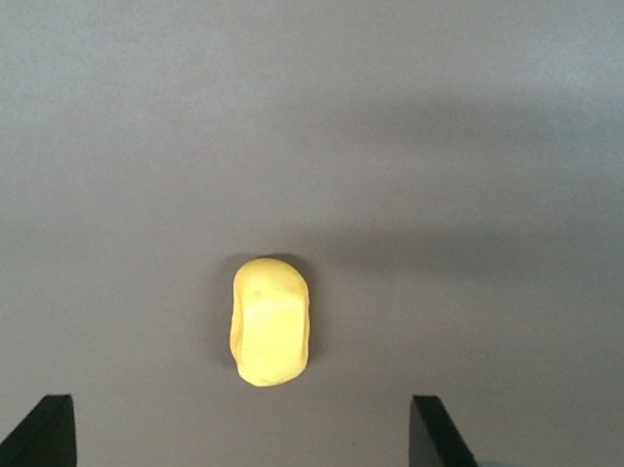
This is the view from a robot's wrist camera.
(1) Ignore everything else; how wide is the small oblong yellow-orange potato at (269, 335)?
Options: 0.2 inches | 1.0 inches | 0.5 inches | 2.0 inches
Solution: 2.0 inches
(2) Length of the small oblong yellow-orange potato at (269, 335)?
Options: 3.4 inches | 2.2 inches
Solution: 3.4 inches
